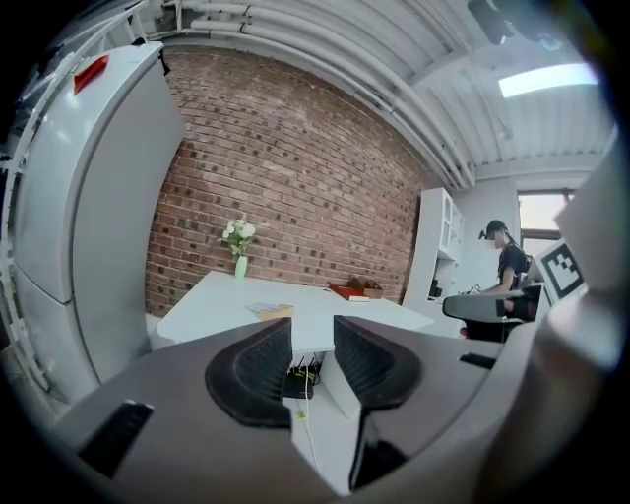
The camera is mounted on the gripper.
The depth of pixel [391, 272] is 52.7 inches.
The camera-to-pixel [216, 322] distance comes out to 13.0 inches.
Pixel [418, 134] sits 48.9 inches from the camera.
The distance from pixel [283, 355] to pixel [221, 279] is 28.9 inches.
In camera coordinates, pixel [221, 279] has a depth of 26.4 inches.
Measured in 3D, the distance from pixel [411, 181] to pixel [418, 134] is 23.7 inches.
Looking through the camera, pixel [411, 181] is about 55.4 inches away.
